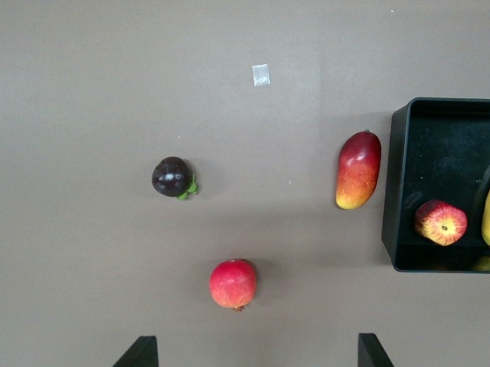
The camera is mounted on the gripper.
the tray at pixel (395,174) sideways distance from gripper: 17.5 centimetres right.
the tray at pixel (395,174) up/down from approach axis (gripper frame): 9.0 centimetres up.
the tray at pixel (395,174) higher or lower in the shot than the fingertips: Higher.
